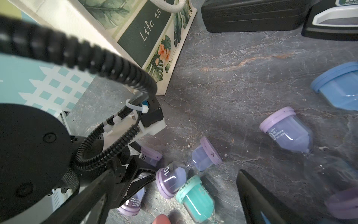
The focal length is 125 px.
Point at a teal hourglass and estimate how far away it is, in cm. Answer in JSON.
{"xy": [195, 199], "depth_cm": 16.6}
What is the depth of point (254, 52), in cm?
24.8
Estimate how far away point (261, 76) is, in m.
0.223
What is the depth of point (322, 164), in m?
0.148
